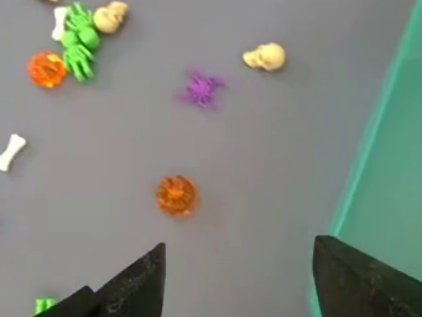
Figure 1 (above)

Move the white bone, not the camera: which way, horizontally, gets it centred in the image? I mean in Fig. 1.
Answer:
Right.
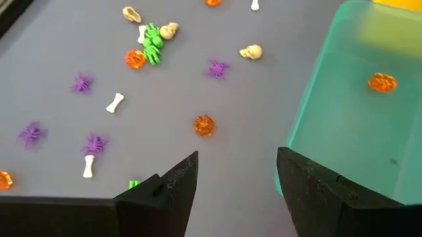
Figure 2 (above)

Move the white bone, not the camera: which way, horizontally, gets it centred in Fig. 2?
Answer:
Right.
